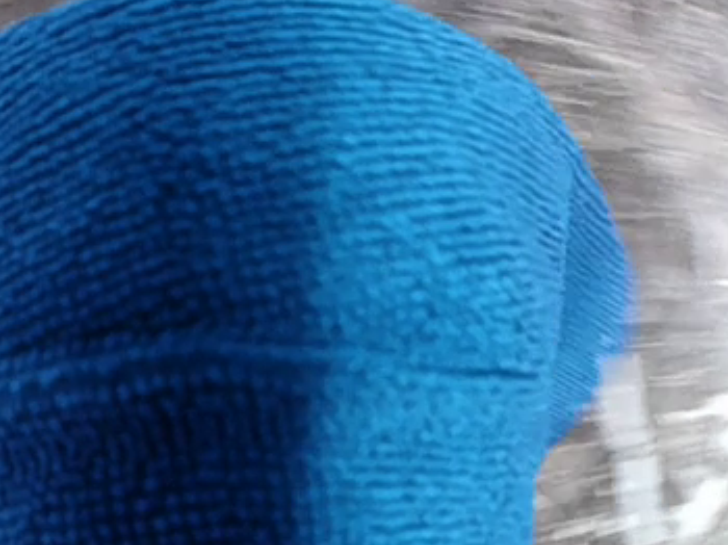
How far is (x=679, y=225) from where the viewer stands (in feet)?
0.62

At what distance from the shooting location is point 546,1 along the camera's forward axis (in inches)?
8.10

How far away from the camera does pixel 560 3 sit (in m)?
0.20

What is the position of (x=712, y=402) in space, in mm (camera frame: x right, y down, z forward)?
(97, 33, 179)

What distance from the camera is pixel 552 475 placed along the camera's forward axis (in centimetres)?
18.7

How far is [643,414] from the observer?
18.3cm

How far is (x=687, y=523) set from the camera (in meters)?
0.18

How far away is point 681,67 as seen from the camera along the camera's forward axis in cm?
19.3

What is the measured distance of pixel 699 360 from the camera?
0.18m

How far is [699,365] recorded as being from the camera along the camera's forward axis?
0.18 meters
